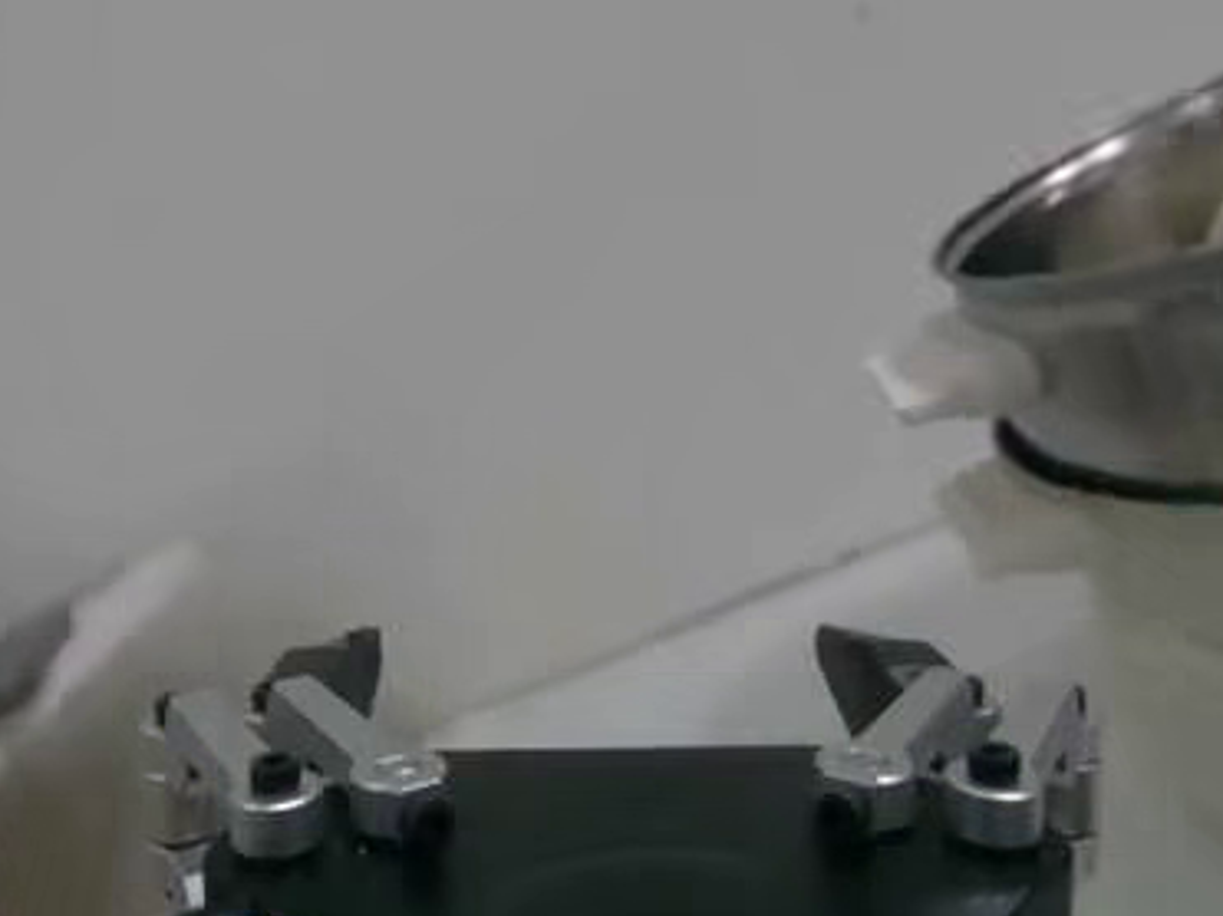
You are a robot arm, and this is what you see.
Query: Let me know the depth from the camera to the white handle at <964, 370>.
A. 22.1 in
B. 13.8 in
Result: B
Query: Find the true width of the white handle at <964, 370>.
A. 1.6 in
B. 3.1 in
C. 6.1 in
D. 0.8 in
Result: A
